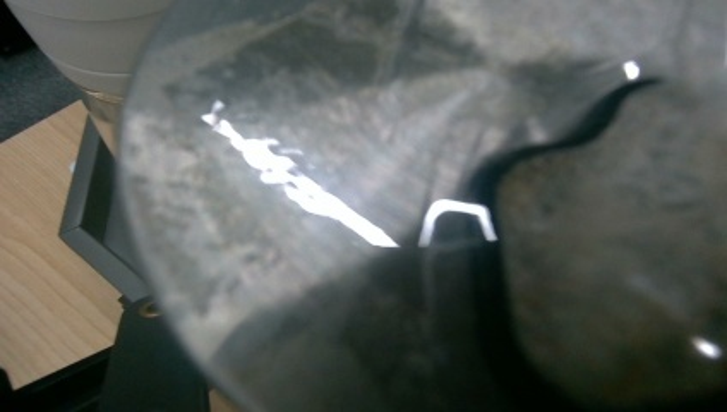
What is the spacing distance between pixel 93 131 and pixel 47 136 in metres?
0.217

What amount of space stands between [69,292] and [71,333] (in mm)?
32

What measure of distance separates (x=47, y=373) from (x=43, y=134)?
220 millimetres

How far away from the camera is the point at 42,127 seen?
1.145ft

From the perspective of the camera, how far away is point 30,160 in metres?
0.330

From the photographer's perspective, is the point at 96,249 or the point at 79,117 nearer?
the point at 96,249

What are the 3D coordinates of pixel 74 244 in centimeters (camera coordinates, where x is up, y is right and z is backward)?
(-1.7, -12.8, -16.5)

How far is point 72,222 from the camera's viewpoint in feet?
0.552

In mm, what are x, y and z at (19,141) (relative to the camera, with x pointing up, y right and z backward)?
(59, -314, -339)

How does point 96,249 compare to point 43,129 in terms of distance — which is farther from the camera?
point 43,129

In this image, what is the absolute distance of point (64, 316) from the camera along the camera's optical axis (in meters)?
0.268

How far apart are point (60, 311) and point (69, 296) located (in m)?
0.012

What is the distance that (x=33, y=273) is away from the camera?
0.281 meters

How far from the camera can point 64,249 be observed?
0.961 feet

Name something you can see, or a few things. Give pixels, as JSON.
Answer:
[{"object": "white-lidded jar", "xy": [76, 35]}, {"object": "clear glass jar", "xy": [343, 172]}]

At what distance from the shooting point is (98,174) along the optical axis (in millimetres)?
186

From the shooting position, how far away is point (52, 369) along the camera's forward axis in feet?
0.821
